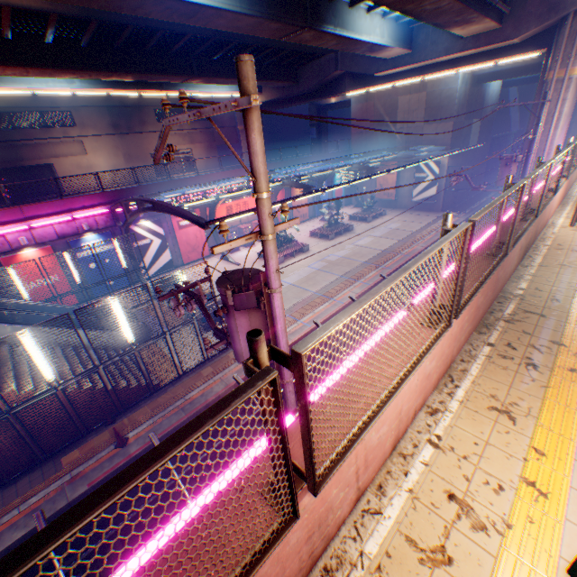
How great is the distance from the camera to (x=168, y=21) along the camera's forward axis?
11.7 meters

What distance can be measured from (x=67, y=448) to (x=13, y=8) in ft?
60.8

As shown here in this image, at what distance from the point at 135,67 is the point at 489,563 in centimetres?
2610

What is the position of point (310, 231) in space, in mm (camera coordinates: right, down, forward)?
(2257, -5851, 29484)

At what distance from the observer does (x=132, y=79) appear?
2006 cm

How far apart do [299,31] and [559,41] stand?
48.7 feet

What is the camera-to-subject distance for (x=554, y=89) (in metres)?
17.2

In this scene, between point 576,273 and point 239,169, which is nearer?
point 576,273

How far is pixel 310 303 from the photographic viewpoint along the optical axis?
17984 mm

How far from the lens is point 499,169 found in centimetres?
1638

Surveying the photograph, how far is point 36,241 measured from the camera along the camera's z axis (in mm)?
18141

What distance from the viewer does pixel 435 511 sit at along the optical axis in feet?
8.63

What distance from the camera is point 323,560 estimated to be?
7.80ft

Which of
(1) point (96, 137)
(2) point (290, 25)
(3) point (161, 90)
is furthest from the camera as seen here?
(1) point (96, 137)

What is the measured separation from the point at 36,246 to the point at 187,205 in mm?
12284

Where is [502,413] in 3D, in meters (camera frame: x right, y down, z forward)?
(2.55, 1.49, 3.44)

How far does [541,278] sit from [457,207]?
33.2 meters

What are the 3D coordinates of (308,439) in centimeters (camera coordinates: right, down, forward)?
(11, 83, 159)

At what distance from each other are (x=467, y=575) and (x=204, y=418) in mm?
2723

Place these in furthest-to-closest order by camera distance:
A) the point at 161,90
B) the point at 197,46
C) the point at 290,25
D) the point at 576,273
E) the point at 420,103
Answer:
the point at 420,103 > the point at 161,90 > the point at 197,46 > the point at 290,25 > the point at 576,273

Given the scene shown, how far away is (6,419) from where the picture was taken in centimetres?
921

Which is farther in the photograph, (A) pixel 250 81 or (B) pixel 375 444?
(A) pixel 250 81

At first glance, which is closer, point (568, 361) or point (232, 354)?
point (568, 361)
